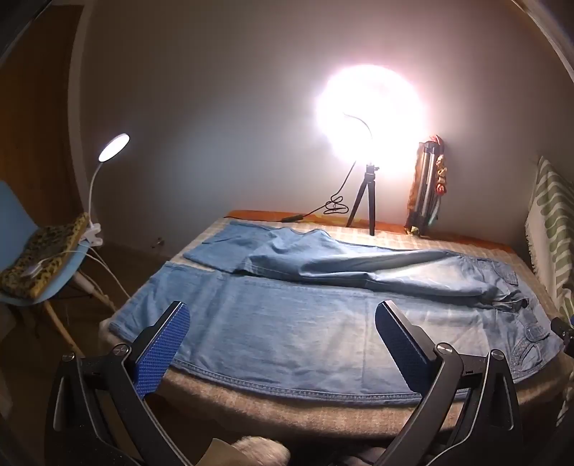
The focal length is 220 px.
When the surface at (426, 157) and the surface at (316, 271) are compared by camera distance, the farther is the surface at (426, 157).
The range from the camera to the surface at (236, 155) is 713 mm.
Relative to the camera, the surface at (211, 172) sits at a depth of 773 mm.
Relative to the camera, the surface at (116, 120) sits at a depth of 766 mm.
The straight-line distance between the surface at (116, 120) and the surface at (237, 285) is 1079 mm.
